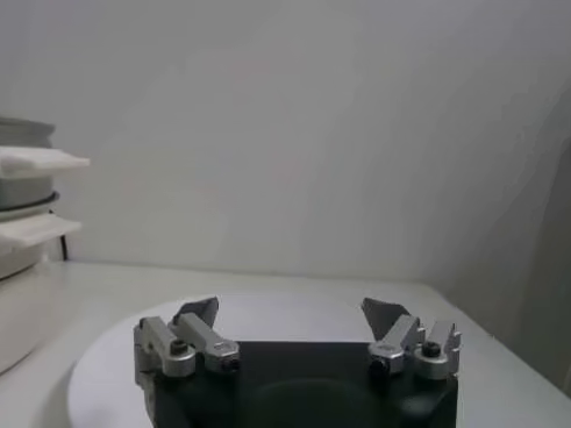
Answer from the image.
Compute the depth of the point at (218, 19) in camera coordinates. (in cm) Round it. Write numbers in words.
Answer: Fifty-nine centimetres
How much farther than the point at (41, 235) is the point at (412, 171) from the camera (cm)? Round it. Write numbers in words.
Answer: Thirty-four centimetres
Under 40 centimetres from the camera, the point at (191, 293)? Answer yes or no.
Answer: No
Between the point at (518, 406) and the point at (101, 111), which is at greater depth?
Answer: The point at (101, 111)
